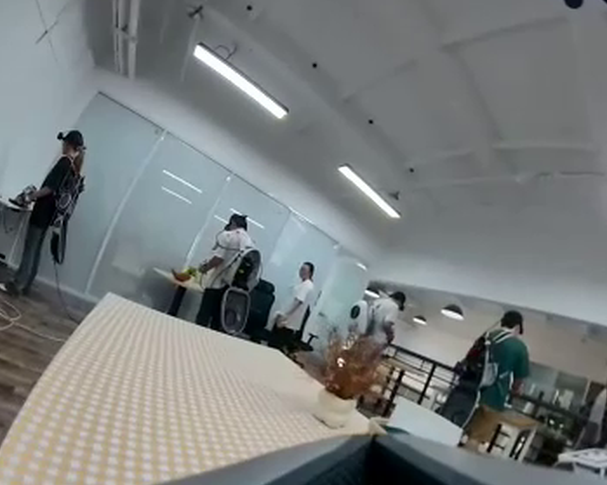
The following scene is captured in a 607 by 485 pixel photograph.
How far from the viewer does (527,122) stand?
221.3 centimetres

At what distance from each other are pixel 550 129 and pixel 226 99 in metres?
4.153

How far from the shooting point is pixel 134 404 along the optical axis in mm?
356

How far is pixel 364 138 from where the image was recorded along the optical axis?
3.682m

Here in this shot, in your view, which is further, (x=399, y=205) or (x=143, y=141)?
(x=399, y=205)

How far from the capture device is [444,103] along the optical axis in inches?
106.97

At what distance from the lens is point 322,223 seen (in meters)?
4.637

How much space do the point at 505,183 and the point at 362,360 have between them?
3869 millimetres

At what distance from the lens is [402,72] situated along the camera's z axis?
267.7cm

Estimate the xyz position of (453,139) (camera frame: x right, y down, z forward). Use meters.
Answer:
(1.883, -1.448, 3.101)

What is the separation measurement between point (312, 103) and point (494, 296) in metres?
3.725

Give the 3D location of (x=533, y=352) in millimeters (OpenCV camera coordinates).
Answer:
(4597, 2050, 3675)

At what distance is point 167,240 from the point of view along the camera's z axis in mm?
3486

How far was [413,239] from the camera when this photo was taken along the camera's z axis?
4.703 metres

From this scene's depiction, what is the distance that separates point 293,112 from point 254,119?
1.894 feet

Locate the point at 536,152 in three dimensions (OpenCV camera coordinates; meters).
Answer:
(2.684, -1.269, 2.409)

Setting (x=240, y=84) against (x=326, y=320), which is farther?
(x=326, y=320)

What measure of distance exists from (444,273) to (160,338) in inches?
160.79

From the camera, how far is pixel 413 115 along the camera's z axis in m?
3.150

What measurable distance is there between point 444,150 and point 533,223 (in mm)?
1720
